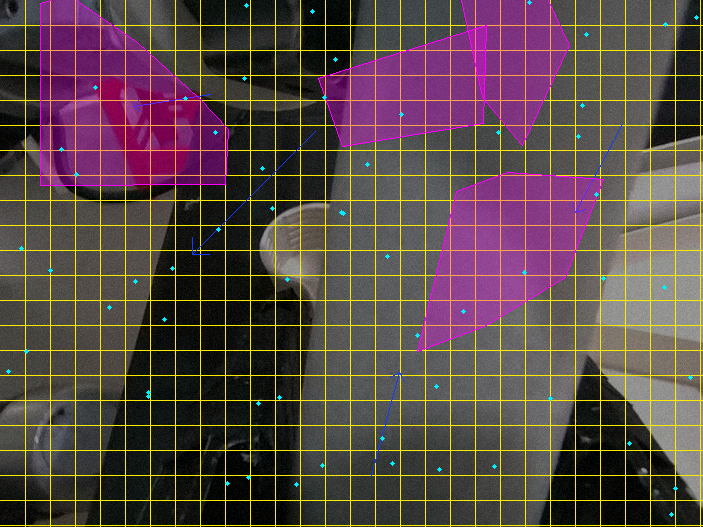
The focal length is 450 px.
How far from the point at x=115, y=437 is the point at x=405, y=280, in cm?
About 22.4 centimetres.
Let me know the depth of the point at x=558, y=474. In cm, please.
About 6.3 centimetres.
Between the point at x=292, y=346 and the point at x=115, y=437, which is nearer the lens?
The point at x=292, y=346.
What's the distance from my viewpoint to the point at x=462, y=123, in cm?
About 5.1 centimetres.
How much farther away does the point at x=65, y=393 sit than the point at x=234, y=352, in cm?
About 25.2 centimetres.
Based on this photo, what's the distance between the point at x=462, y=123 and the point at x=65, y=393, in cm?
About 37.3 centimetres.
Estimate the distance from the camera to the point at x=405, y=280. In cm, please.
About 5.4 centimetres.
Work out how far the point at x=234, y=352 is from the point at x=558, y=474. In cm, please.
About 5.2 centimetres.
